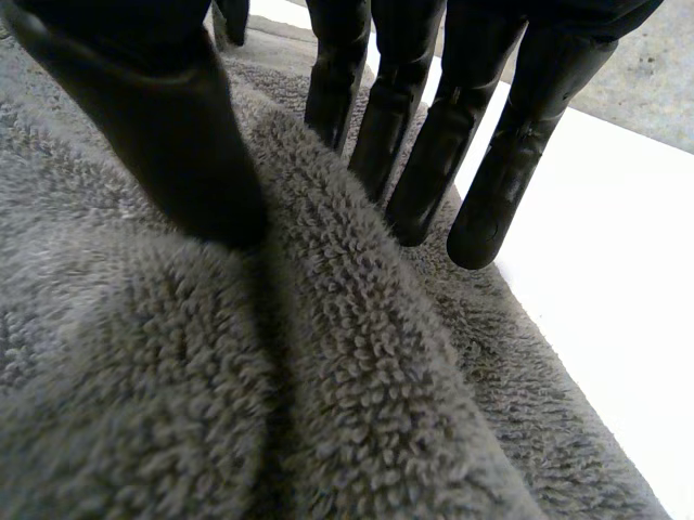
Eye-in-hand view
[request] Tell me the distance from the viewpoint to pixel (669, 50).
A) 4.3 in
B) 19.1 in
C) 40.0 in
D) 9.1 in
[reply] B
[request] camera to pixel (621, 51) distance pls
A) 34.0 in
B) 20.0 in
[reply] B
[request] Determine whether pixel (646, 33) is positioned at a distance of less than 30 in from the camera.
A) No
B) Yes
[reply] B
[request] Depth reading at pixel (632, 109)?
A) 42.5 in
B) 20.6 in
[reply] B
